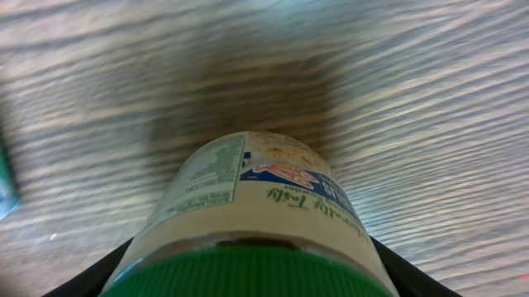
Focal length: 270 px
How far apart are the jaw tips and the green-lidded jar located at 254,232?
4.8 cm
